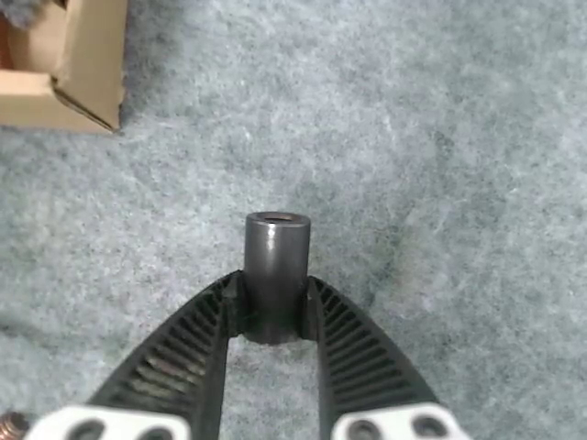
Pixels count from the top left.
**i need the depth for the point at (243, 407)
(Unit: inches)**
5 in.

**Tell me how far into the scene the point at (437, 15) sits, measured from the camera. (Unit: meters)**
0.15 m.

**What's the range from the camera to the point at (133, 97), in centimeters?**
Approximately 14 cm.

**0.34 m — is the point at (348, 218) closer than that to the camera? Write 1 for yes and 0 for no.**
1

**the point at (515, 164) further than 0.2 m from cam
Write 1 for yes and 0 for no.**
0

